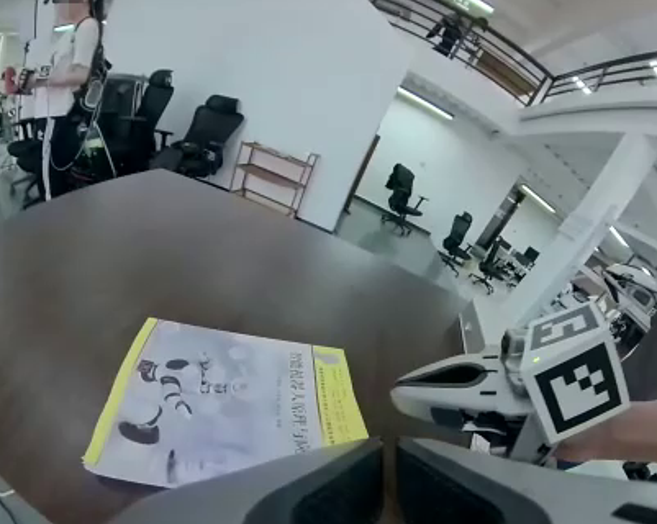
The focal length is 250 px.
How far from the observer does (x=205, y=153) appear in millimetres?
2235

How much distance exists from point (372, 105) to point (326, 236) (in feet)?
7.52

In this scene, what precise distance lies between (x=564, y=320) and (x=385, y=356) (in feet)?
0.99

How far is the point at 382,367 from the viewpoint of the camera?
366 mm

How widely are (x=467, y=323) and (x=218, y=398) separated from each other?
0.58 metres

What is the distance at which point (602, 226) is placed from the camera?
4.197ft

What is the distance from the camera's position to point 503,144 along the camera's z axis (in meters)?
4.39

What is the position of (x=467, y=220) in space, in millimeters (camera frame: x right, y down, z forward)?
(2725, -944, 4512)

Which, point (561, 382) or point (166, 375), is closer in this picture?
point (561, 382)

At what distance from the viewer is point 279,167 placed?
2.71 m

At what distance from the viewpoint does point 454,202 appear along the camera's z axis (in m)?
5.06

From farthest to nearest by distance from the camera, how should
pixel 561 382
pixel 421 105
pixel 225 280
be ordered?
pixel 421 105, pixel 225 280, pixel 561 382

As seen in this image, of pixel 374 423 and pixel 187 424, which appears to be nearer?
pixel 187 424

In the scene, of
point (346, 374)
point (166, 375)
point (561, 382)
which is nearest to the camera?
point (561, 382)

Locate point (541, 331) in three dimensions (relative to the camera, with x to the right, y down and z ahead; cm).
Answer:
(16.1, 4.6, 13.9)

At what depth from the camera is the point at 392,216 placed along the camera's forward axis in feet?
16.78

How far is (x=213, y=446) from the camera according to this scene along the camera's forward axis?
0.19 meters

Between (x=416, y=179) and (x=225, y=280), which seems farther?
(x=416, y=179)

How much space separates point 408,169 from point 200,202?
508.8cm

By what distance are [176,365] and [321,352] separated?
0.19 metres

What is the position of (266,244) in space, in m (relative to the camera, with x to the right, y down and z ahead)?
(-0.145, -0.042, 0.596)

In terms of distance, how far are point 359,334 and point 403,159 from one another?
17.458ft

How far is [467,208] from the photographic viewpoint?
16.523 ft
